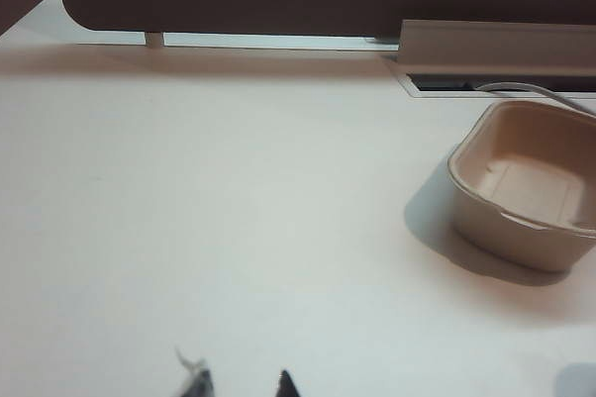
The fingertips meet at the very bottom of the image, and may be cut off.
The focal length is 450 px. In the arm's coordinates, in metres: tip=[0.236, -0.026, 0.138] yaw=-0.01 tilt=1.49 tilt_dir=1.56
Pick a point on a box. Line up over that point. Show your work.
Box: pixel (529, 188)
Going straight down, the gripper lands: below the picture
Error right in the picture ~ 0.208 m
Error up in the picture ~ 0.264 m
Picture right, in the arm's axes = (cos(yaw), sin(yaw)) = (cos(-0.01), sin(-0.01)) = (1.000, -0.010)
Picture up, in the arm's axes = (-sin(yaw), cos(yaw)) = (0.010, 1.000)
Move = error right * picture right + error up * picture up = 0.208 * (1.000, -0.010) + 0.264 * (0.010, 1.000) = (0.211, 0.262) m
New position = tip + move = (0.236, -0.026) + (0.211, 0.262) = (0.447, 0.236) m
Distance to move = sqrt(0.211**2 + 0.262**2) = 0.336 m
Lined up already (within 0.02 m)? 0.336 >= 0.02, so no
